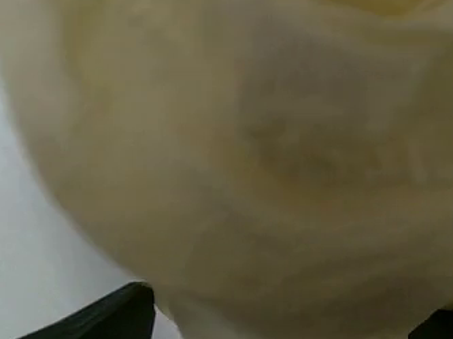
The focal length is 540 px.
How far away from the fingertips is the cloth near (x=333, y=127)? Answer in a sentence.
The cloth near (x=333, y=127) is 55 millimetres away.
